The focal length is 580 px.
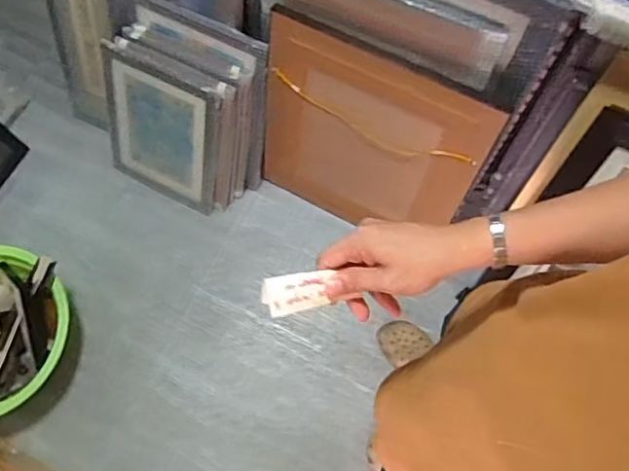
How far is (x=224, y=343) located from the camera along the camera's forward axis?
1.434 meters

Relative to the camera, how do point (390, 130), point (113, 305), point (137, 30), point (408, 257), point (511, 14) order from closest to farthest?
1. point (408, 257)
2. point (511, 14)
3. point (390, 130)
4. point (137, 30)
5. point (113, 305)

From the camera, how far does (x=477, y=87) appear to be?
1.082m

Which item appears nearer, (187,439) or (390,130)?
(390,130)

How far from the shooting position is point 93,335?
1459 millimetres

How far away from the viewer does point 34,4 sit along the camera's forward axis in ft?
6.427

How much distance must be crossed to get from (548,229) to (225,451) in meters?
1.100

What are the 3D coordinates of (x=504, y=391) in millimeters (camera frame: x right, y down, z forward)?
(138, 113, 430)

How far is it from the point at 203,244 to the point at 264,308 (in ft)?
0.804

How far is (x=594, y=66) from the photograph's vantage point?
1.081 metres

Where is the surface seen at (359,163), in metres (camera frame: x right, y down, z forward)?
(0.103, -0.168, 1.324)

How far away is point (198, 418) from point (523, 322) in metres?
1.083

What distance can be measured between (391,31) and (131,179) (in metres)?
0.882

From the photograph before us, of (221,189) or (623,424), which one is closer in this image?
(623,424)

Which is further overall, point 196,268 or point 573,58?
point 196,268

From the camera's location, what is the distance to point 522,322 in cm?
49.0

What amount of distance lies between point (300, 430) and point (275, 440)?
0.207 ft

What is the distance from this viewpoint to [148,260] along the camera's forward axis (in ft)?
4.932

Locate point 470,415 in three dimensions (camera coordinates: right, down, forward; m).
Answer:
(0.123, 0.141, 0.467)

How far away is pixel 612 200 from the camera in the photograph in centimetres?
46.8

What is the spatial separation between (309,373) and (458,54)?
0.792 meters

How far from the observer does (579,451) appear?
324 millimetres

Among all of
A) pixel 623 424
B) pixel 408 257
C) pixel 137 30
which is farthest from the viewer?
pixel 137 30
